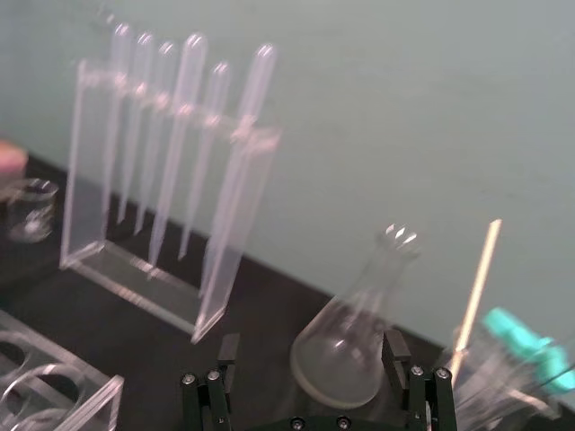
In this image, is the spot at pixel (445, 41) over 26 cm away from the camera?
yes
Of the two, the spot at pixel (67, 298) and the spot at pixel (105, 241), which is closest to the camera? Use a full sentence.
For the spot at pixel (67, 298) versus the spot at pixel (105, 241), closer to the camera is the spot at pixel (67, 298).
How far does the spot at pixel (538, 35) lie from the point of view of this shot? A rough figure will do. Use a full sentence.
The range from the camera to the spot at pixel (538, 35) is 51 cm.
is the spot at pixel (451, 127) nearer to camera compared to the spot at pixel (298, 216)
yes
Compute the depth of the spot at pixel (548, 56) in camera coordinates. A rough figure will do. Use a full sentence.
The spot at pixel (548, 56) lies at roughly 51 cm from the camera.
